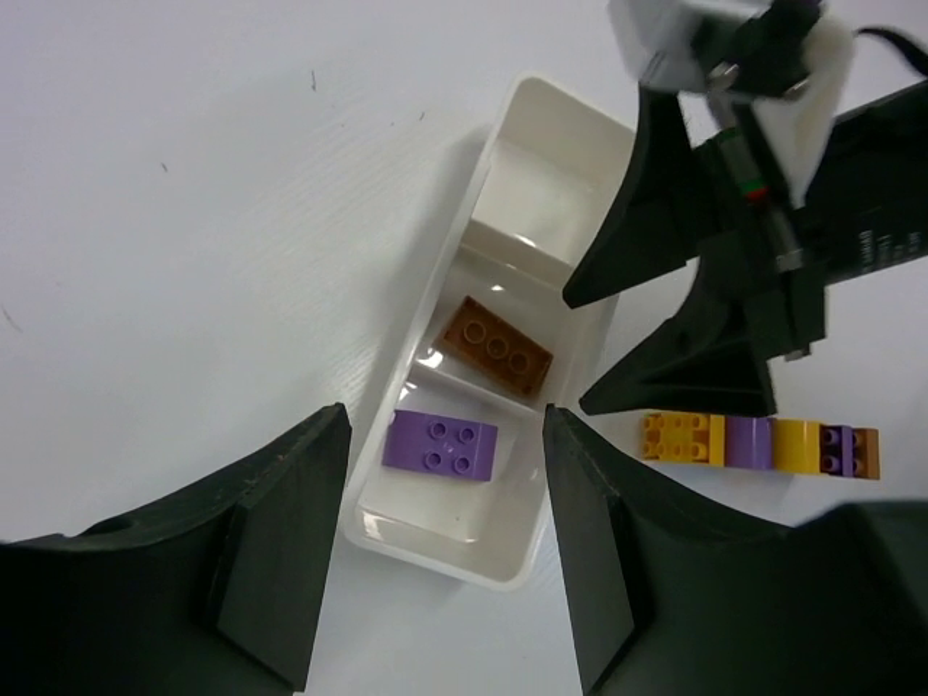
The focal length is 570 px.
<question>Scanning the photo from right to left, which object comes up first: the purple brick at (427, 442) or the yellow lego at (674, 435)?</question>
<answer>the yellow lego</answer>
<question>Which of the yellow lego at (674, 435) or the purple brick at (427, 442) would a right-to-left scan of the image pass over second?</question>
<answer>the purple brick</answer>
